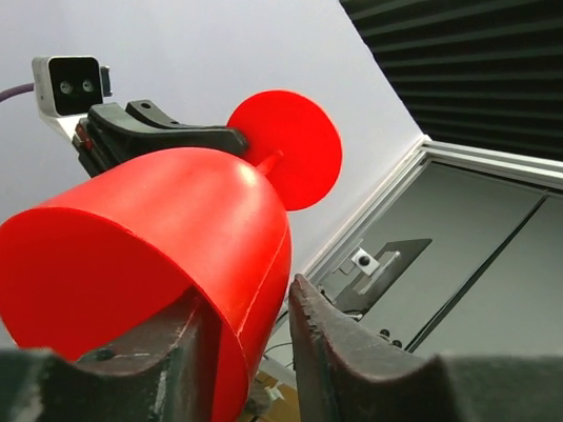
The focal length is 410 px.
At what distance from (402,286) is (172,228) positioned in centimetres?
348.3

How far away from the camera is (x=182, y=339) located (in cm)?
8.5

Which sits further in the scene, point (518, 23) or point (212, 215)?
point (518, 23)

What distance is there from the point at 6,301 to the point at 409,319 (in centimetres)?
329.7

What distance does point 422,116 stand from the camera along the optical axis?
3.738 m

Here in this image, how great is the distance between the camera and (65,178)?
0.682 meters

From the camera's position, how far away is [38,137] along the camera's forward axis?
65.0 centimetres

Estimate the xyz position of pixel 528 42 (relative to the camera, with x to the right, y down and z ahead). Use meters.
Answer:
(1.298, -0.884, 2.255)

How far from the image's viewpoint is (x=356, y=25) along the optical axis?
3.330m

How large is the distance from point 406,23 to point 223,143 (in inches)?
117.10

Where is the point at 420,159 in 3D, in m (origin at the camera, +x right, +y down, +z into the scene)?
(0.305, -0.113, 0.931)

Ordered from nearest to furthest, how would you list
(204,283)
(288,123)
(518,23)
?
(204,283) < (288,123) < (518,23)

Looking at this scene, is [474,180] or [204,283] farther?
[474,180]

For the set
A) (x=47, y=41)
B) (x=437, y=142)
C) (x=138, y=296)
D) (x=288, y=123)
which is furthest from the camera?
(x=437, y=142)

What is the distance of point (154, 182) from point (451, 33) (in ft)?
9.592

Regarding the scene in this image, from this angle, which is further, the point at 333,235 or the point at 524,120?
the point at 524,120

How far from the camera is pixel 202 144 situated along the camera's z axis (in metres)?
0.256

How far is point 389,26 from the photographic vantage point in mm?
3013

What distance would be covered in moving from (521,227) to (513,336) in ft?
2.926

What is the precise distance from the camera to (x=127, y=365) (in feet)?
0.223

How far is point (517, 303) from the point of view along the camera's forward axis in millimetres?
2772

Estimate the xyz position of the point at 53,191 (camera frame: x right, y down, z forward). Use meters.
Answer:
(-0.390, -0.034, 0.682)

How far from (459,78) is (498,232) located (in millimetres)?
1198
